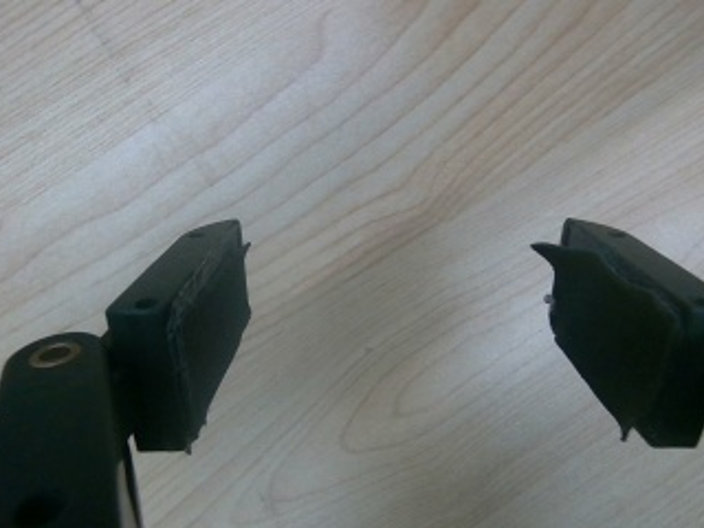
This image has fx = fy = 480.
estimated depth of the surface at <326, 183> (inches) ... 7
the surface at <298, 71> distance from the surface at <645, 218> (inches) ... 5
the surface at <645, 218> depth from viewpoint (inches) ... 6
